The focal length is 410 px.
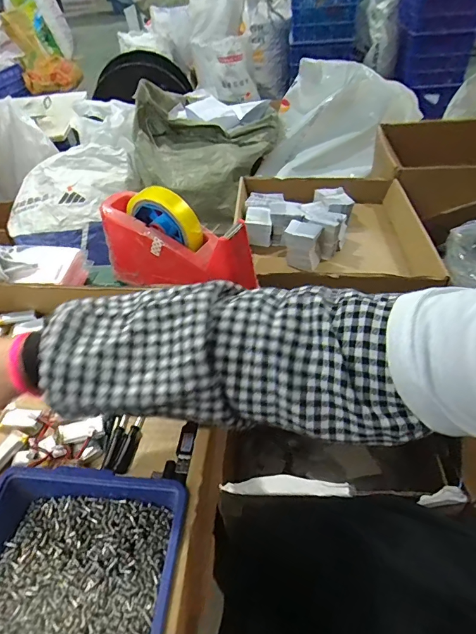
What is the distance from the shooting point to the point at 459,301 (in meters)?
0.239

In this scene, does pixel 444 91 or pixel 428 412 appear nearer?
pixel 428 412

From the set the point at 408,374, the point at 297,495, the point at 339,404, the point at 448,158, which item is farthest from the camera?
the point at 448,158

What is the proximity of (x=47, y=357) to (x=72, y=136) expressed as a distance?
193.8 centimetres

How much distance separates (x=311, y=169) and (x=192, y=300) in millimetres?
1212

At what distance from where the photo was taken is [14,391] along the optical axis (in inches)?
11.69

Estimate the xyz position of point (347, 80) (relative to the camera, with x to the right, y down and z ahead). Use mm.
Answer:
(331, -713, 1250)

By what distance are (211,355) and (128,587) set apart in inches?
6.45

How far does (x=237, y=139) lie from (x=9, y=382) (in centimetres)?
124.3

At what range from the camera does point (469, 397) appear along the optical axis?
0.224 m

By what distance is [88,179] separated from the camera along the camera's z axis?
4.005ft

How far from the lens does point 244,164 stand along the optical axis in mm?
1349

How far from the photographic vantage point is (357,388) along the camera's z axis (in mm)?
260

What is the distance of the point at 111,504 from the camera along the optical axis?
1.007 feet

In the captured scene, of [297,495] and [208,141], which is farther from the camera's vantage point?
[208,141]

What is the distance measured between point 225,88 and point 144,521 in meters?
2.650

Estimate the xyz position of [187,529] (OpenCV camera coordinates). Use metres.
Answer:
(-0.035, 0.147, 0.286)

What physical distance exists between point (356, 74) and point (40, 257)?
3.642 feet

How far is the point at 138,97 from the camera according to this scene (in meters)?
1.267

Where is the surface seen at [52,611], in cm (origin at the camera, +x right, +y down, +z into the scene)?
(-12.1, 19.1, 26.9)

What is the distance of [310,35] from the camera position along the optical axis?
234.8 centimetres

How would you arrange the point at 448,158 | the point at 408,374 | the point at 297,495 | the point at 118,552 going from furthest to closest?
the point at 448,158
the point at 297,495
the point at 118,552
the point at 408,374

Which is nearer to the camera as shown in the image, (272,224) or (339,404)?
(339,404)
